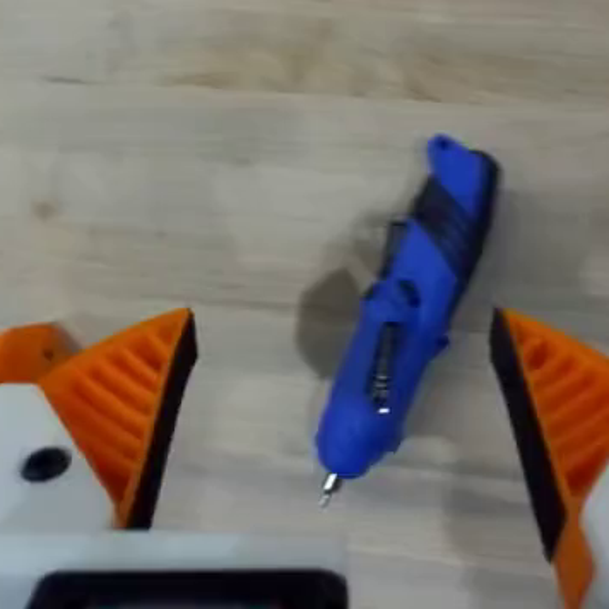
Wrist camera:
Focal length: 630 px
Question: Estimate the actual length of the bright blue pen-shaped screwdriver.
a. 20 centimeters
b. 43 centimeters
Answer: a. 20 centimeters

